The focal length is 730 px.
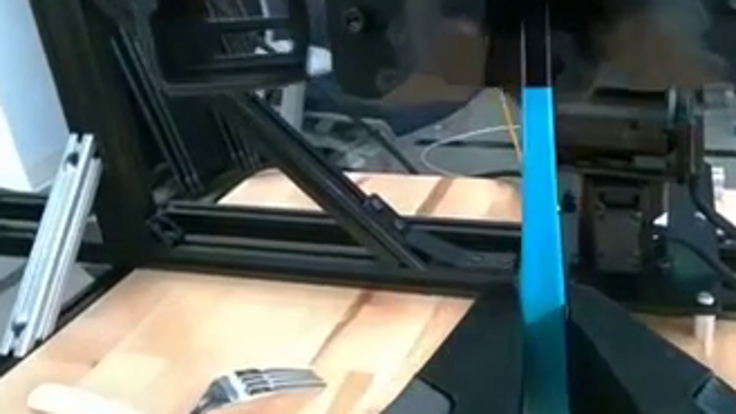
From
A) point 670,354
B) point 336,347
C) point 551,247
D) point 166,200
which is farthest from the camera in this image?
point 166,200

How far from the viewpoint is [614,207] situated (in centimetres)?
41.7

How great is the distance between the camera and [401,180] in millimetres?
671

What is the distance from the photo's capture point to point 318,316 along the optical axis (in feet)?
1.603

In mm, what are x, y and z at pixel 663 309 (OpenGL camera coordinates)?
(177, -62, -415)

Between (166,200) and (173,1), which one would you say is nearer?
(173,1)

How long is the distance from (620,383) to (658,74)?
0.089 m

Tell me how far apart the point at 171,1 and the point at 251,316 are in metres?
0.348

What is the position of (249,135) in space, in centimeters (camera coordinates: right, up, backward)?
(-7.4, 4.7, -48.6)

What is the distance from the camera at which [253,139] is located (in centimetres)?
48.7

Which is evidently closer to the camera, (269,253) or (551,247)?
(551,247)

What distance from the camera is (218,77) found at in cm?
18.1

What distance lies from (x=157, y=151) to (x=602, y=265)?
337 mm

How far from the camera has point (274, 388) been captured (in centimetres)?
41.9

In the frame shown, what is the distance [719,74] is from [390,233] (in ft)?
1.185

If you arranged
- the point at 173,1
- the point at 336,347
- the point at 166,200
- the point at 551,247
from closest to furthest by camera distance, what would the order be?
1. the point at 551,247
2. the point at 173,1
3. the point at 336,347
4. the point at 166,200

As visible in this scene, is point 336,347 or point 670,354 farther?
point 336,347

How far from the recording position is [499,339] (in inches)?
3.27

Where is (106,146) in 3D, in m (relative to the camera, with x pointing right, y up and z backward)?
(-0.180, 0.043, -0.539)

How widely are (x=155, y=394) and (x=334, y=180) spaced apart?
0.549ft

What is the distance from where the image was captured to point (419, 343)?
1.466 feet

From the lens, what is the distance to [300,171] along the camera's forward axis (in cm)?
48.9

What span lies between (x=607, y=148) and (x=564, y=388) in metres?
0.329
